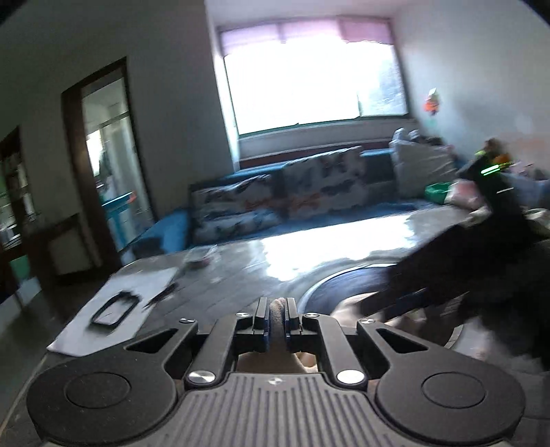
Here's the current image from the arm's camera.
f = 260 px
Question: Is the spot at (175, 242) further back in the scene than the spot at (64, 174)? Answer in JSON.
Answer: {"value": false}

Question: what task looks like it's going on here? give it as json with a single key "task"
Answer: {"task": "handling a piece of cloth on a bed"}

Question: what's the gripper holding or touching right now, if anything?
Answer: it seems to have a pale, light-coloured piece of cloth between its fingers.

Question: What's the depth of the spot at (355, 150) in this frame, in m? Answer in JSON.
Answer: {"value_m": 1.78}

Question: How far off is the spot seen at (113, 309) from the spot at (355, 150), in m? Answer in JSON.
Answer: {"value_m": 1.83}

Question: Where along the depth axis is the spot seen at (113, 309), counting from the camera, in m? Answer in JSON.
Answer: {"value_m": 0.41}

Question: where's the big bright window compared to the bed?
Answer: the window is in the wall above the far side of the bed.

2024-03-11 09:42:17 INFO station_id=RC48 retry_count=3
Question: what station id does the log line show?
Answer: RC48

